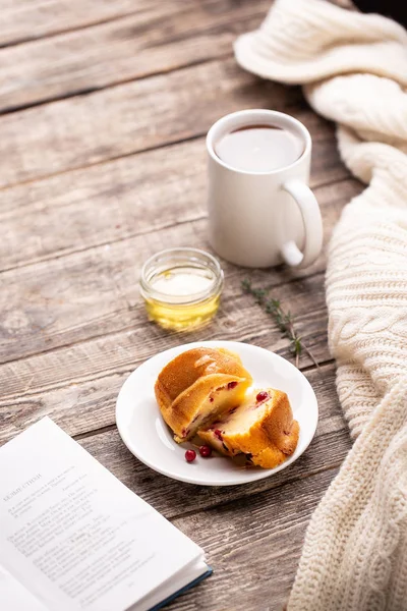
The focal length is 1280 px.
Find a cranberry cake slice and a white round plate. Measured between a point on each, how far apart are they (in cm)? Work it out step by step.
Cranberry cake slice: pixel (256, 429), depth ~ 96.0 cm
White round plate: pixel (161, 439), depth ~ 100.7 cm
Difference across the image ~ 7.4 cm
Depth difference = 100.7 - 96.0 = 4.7 cm
Straight-line distance = sqrt(difference across the image**2 + depth difference**2) = sqrt(7.4**2 + 4.7**2) = 8.8 cm
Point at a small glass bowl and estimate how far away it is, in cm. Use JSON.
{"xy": [181, 287], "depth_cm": 113.3}
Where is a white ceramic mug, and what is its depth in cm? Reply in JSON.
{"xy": [262, 202], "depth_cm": 113.0}
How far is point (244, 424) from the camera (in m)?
0.973
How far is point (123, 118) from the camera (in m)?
1.357
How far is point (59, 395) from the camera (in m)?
1.067
